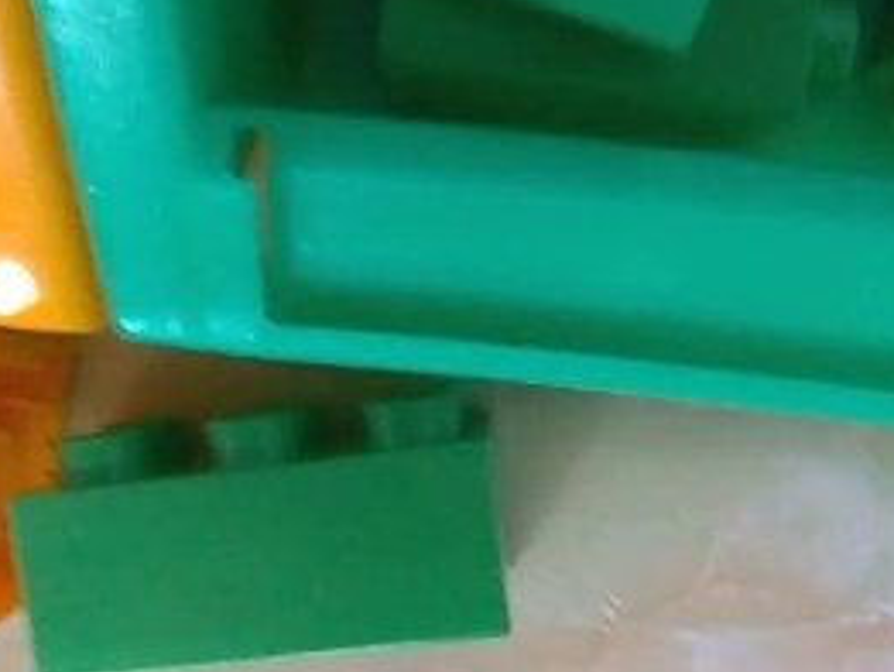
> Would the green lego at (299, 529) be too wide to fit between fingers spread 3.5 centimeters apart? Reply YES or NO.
NO
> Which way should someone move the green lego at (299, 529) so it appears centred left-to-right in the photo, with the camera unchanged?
right
